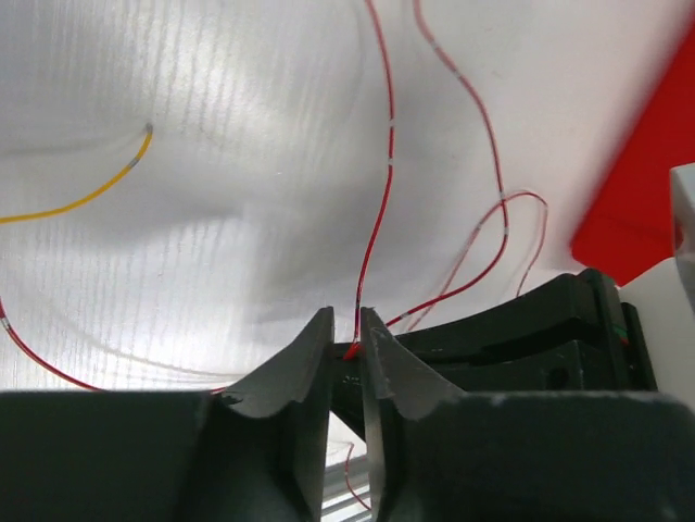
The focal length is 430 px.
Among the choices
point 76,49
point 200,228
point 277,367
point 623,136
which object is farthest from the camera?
point 623,136

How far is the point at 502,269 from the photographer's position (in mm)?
294

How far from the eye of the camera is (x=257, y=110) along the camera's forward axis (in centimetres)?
15.2

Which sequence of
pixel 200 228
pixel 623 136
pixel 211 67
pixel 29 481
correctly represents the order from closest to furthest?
1. pixel 29 481
2. pixel 211 67
3. pixel 200 228
4. pixel 623 136

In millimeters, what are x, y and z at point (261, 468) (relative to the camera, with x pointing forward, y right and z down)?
(52, -11, 25)

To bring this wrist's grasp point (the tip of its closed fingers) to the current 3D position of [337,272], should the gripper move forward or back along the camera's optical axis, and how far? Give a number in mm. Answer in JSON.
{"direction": "forward", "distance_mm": 61}

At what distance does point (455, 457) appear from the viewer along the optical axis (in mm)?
33

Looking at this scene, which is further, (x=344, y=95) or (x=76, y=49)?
(x=344, y=95)

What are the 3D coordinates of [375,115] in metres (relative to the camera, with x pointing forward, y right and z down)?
(0.179, 0.010, -0.064)

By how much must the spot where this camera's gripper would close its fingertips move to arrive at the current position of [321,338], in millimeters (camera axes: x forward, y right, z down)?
(-38, -6, 1)

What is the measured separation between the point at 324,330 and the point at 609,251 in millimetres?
269

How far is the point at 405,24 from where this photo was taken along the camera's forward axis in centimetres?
16.7

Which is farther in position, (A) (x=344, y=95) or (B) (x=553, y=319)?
(A) (x=344, y=95)

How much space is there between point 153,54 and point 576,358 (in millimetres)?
156

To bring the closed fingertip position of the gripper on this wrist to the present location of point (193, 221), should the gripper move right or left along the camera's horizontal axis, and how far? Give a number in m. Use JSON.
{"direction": "left", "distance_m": 0.057}

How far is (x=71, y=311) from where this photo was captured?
150 mm

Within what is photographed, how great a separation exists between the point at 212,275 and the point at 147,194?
0.04 meters

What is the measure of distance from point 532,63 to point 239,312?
0.19 metres

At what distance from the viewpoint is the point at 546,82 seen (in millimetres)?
228

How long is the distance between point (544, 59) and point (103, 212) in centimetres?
21.8

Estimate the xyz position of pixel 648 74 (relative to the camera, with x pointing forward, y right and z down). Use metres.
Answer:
(0.277, 0.196, -0.127)

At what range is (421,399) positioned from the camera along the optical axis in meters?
0.07

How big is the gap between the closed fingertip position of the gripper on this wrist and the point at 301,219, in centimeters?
5.5

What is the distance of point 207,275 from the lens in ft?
0.57

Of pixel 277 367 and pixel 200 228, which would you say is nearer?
pixel 277 367

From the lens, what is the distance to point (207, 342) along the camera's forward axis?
0.19 m

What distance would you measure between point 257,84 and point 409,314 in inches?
6.35
